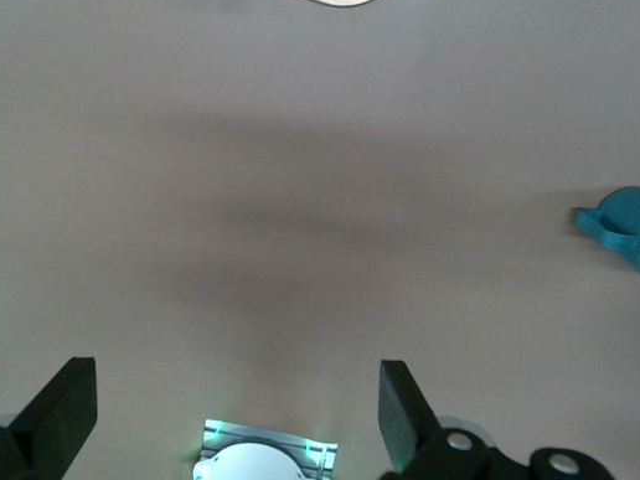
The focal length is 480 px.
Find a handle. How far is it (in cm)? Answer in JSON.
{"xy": [591, 218], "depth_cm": 51.2}
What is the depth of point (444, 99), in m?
0.519
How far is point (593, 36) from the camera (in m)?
0.481
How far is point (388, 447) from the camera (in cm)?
13.8
